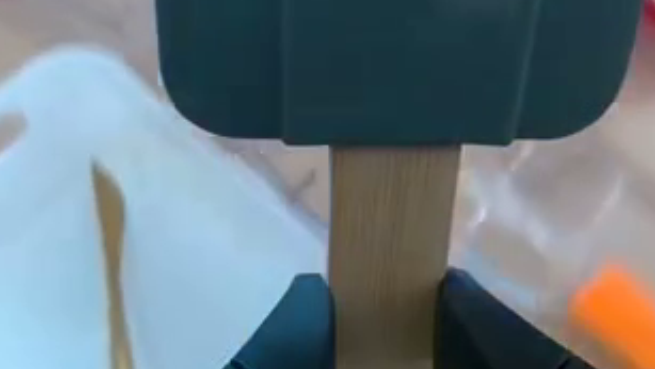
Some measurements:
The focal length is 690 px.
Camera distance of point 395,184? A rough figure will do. 9 cm
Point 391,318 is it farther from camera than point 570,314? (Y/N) N
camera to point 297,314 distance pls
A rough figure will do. 9 cm
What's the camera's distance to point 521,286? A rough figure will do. 33 cm
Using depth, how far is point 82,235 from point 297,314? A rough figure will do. 28 cm
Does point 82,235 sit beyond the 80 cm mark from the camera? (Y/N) N
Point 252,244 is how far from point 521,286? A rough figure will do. 13 cm
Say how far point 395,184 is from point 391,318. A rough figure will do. 2 cm
